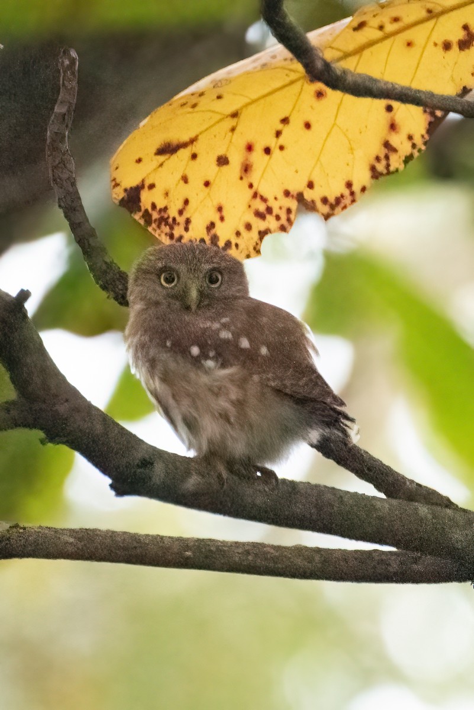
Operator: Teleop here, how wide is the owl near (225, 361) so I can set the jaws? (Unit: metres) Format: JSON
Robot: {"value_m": 0.070}
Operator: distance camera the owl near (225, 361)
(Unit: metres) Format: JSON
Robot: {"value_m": 0.499}
